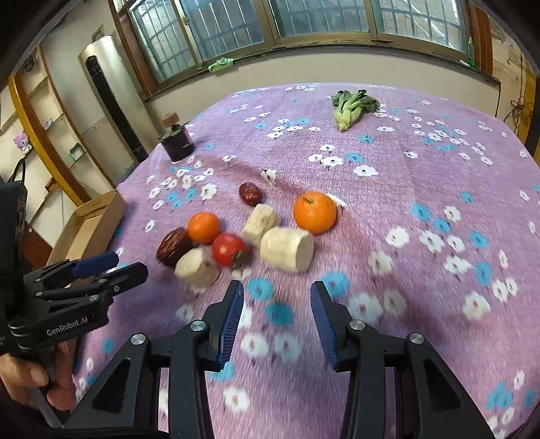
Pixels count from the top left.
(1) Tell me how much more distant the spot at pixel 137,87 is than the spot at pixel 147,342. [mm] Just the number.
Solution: 1187
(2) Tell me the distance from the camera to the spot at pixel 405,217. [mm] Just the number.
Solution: 159
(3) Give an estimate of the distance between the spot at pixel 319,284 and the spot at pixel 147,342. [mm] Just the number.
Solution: 91
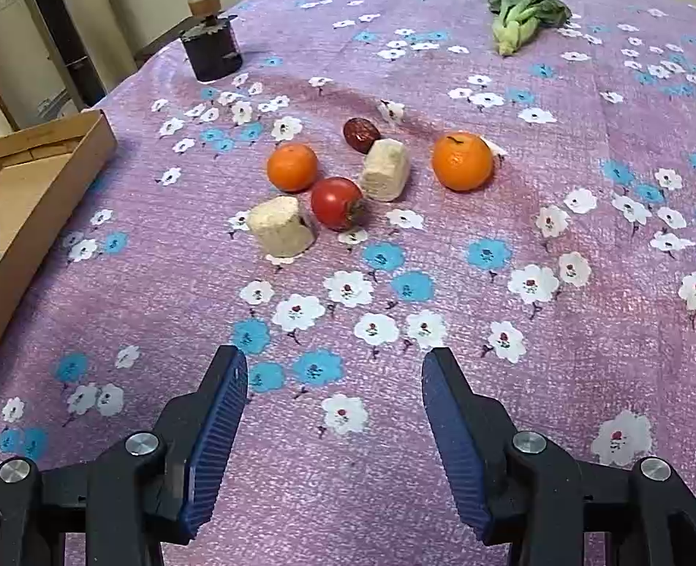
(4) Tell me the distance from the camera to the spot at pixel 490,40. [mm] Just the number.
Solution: 385
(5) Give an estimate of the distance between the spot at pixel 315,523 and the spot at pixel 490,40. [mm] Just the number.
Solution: 431
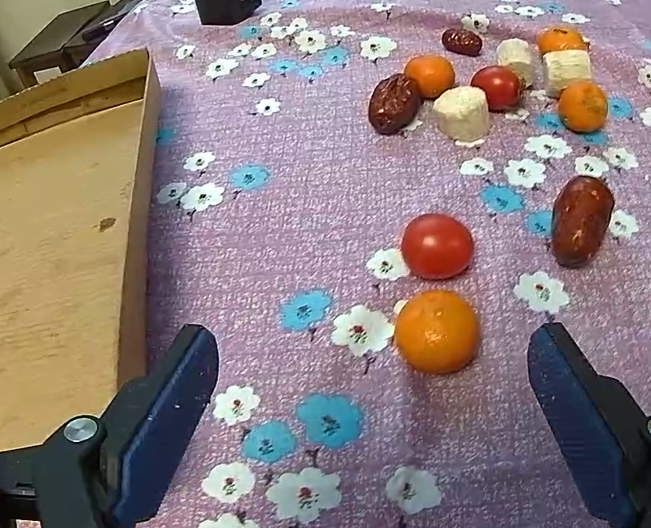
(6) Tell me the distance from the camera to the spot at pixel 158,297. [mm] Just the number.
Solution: 235
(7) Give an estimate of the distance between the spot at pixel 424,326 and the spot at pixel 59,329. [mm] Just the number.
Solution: 175
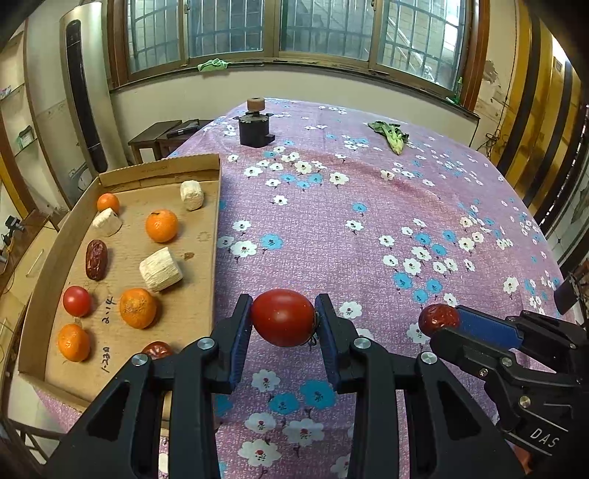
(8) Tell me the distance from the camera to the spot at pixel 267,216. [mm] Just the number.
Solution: 267
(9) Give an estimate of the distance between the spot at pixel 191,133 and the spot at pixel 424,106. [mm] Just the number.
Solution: 1423
